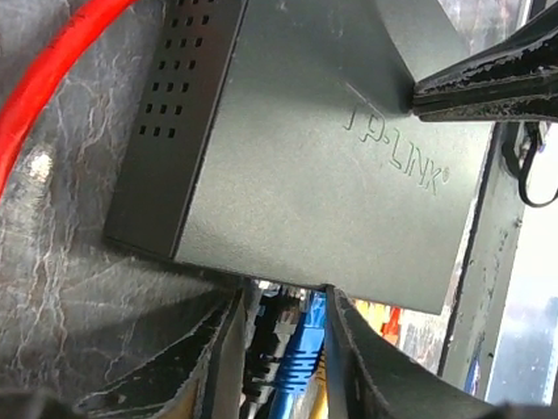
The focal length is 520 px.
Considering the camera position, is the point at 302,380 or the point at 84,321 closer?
the point at 84,321

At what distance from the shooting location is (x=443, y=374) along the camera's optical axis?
0.327 meters

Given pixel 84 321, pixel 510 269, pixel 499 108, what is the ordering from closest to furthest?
pixel 84 321 < pixel 499 108 < pixel 510 269

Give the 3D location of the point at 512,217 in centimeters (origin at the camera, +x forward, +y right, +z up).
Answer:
(40.9, 18.8, -0.6)

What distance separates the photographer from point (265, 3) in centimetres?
10.7

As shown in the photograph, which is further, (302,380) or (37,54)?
(302,380)

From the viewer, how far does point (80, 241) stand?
0.112 m

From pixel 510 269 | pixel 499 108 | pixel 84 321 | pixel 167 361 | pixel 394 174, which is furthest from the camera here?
pixel 510 269

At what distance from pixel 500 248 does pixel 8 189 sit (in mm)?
374

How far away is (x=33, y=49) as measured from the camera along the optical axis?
0.329ft

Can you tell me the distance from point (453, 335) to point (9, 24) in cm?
31.3

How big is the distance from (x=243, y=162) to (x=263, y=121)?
0.010 meters

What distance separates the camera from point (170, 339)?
0.135 m

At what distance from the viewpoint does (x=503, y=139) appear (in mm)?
376

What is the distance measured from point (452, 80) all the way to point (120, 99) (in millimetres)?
92

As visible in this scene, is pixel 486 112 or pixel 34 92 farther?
pixel 486 112

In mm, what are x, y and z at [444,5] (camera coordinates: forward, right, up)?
(265, 84, 103)

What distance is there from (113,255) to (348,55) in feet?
0.251

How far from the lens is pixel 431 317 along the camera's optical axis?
29.8 cm

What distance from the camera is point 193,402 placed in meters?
0.071

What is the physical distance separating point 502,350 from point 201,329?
0.406m

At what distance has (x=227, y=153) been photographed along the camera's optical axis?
0.105 m

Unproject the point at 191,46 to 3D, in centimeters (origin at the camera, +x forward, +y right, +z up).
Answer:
(11.1, -1.9, 3.4)
